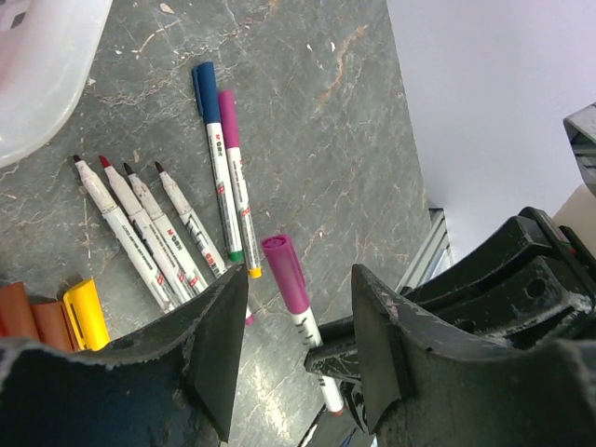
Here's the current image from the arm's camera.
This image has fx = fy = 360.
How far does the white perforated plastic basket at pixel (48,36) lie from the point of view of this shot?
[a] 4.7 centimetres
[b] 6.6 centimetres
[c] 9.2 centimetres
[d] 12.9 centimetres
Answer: [c] 9.2 centimetres
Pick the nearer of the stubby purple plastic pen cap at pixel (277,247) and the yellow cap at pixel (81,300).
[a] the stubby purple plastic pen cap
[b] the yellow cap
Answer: [a] the stubby purple plastic pen cap
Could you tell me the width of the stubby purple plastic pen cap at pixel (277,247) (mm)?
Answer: 12 millimetres
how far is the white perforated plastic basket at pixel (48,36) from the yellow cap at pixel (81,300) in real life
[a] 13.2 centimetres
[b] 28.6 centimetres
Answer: [a] 13.2 centimetres
